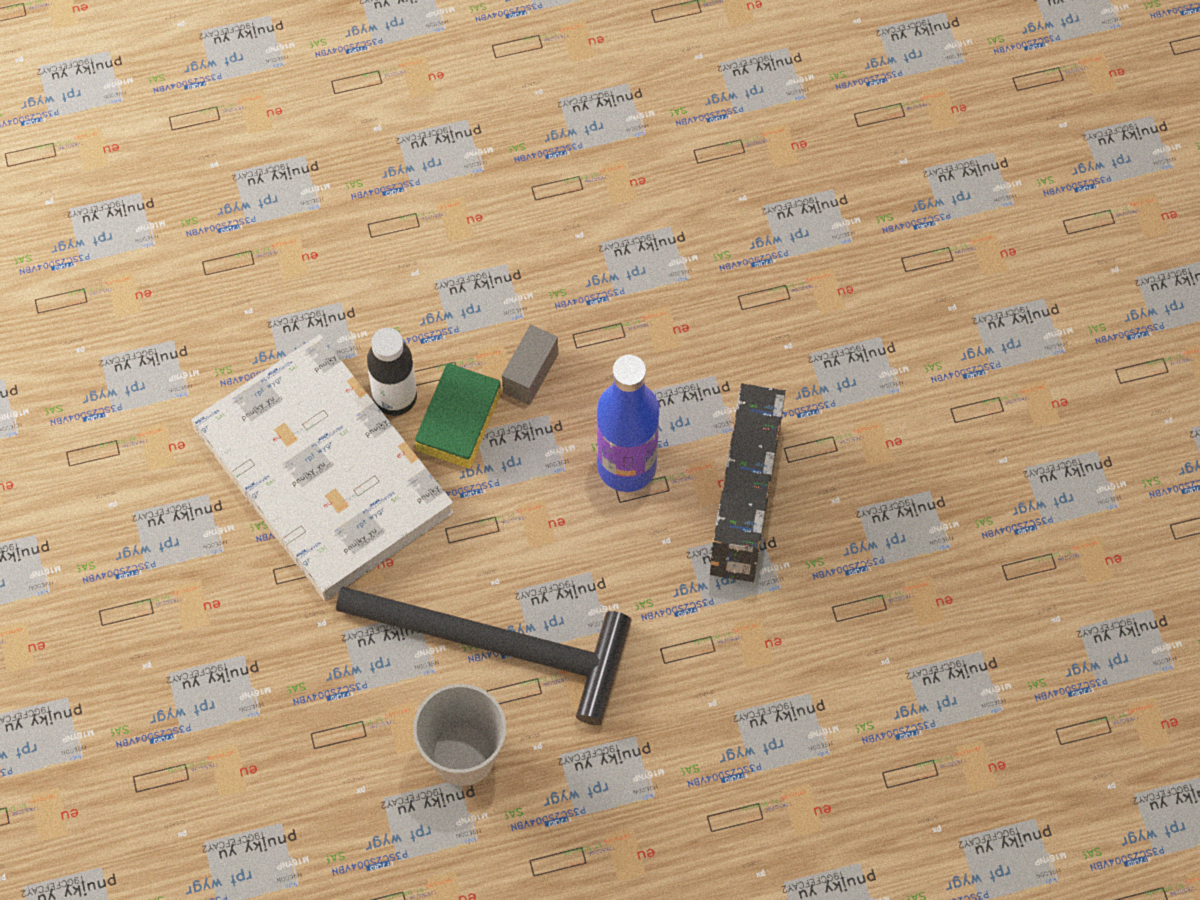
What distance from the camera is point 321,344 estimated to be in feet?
10.257

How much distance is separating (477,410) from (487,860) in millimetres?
456

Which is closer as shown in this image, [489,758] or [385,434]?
[489,758]

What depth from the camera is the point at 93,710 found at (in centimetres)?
300.5

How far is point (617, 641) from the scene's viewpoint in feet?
9.865

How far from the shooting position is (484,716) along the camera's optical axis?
2.959 metres

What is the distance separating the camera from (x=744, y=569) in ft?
9.934

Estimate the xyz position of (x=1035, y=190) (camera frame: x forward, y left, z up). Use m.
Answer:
(3.226, -0.454, 0.271)

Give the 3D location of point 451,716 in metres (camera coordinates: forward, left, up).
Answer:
(2.972, 0.143, -0.256)

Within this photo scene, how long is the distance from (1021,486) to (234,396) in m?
0.794

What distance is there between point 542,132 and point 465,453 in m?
0.387

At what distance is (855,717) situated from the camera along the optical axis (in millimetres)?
3003

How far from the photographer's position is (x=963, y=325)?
10.388 feet

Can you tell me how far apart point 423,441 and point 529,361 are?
13.4 centimetres

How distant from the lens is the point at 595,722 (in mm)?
2989
